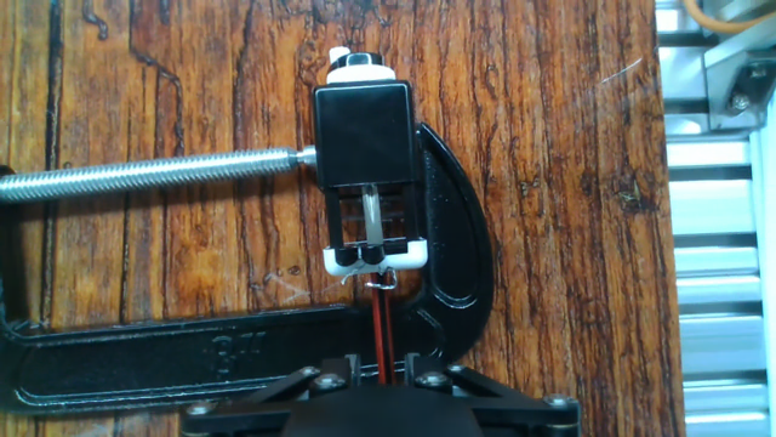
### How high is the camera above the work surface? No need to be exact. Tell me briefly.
The camera is 313 millimetres above the work surface.

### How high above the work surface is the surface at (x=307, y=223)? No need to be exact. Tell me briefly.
Measured up from the work surface, the surface at (x=307, y=223) is at 0 millimetres.

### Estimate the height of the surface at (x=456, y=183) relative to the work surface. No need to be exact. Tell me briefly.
Measured up from the work surface, the surface at (x=456, y=183) is at 17 millimetres.

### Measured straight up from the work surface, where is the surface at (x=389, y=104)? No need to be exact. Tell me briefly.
Measured up from the work surface, the surface at (x=389, y=104) is at 81 millimetres.

